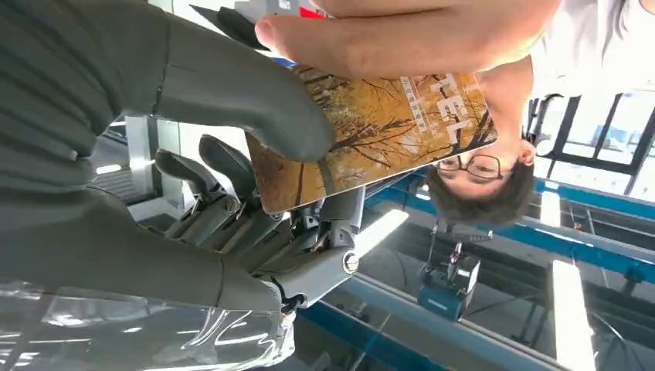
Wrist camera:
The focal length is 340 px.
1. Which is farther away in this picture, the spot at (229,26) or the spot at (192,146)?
The spot at (192,146).
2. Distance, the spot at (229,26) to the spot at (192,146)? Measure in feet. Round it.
7 feet.
